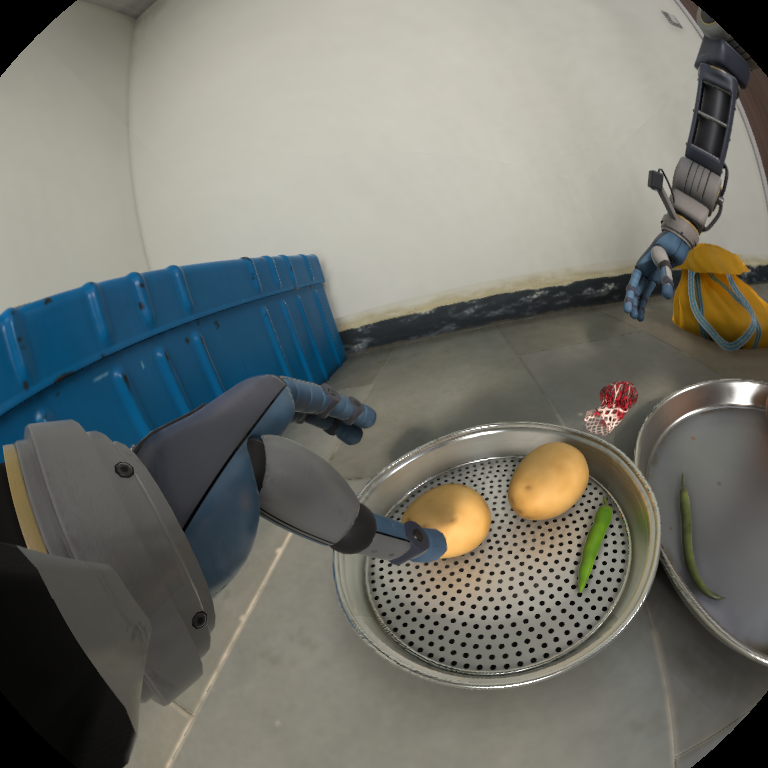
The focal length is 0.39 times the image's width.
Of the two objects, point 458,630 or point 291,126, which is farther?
point 291,126

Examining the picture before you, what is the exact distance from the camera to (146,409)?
0.891 feet

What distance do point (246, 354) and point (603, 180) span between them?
40.97 inches

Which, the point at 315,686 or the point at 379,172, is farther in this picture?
the point at 379,172

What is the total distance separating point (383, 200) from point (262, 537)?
0.83 metres

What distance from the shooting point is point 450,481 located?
26.7cm

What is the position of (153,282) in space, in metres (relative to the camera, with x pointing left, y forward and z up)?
(0.303, 0.291, 0.134)

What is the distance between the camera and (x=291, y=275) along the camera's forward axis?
644mm

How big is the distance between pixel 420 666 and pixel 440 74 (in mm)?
1137

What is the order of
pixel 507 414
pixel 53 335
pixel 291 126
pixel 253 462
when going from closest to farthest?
pixel 253 462, pixel 53 335, pixel 507 414, pixel 291 126

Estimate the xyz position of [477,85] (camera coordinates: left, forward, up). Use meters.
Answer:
(-0.271, 0.513, 0.864)

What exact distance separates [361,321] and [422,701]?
87.6 centimetres

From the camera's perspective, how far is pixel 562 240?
66.7 centimetres

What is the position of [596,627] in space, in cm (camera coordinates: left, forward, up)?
(-11.9, 9.5, -13.7)

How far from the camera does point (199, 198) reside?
798 millimetres

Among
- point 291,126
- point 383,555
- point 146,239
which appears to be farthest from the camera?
point 146,239

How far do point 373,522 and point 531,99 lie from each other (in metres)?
1.05

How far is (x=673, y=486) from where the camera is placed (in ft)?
0.52

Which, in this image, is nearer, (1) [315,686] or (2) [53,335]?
(1) [315,686]

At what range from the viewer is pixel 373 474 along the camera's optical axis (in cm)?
33.9

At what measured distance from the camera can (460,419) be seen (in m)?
0.40

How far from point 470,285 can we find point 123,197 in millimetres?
1504

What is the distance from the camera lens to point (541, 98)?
48.5 centimetres
